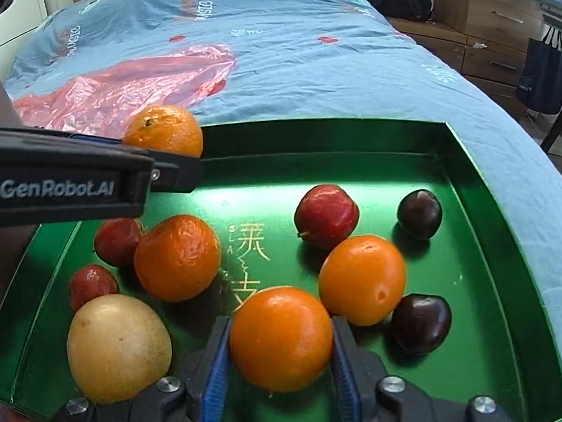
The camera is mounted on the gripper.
Prompt: Sliding the smooth orange near [177, 258] away from the smoother orange near [282, 328]? Push it left or right, as the camera sees it?
Response: Left

Prompt: Keeping the smoother orange near [282, 328] visible while masking the smooth orange near [177, 258], from which side of the image should a card slide in: left or right?
Response: Left

Prompt: Suppose one were moved onto the camera's line of sight to the other, both keeping their distances. Which of the smoother orange near [282, 328] or the smooth orange near [177, 258] would do the blocking?
Response: The smoother orange

Prompt: If we cropped this photo down to only its left half, would the part of the green tray near [499, 351] still be in it?
Response: No

